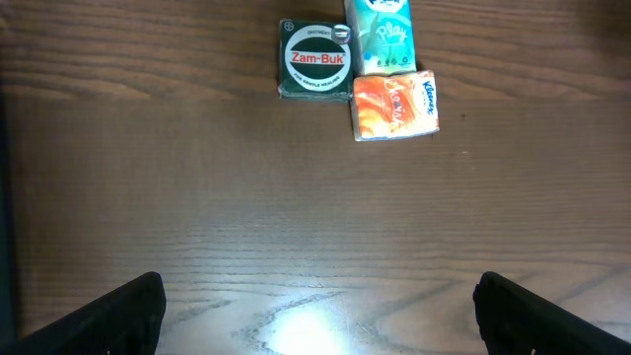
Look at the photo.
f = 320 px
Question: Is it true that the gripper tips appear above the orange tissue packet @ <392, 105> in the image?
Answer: No.

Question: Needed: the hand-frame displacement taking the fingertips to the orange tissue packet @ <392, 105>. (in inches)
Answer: 2.5 inches to the right, 0.3 inches up and 7.9 inches forward to reach the orange tissue packet @ <392, 105>.

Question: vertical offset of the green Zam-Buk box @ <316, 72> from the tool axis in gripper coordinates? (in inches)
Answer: For the arm to point straight at the green Zam-Buk box @ <316, 72>, its up/down shift in the tool frame is 1.3 inches up.

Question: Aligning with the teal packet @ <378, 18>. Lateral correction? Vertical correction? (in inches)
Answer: 2.0 inches to the right and 3.0 inches up, then it's aligned.

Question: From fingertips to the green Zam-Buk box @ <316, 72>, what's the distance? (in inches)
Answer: About 8.4 inches from the green Zam-Buk box @ <316, 72>.

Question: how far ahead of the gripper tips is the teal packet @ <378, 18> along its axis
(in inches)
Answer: 9.0 inches forward.

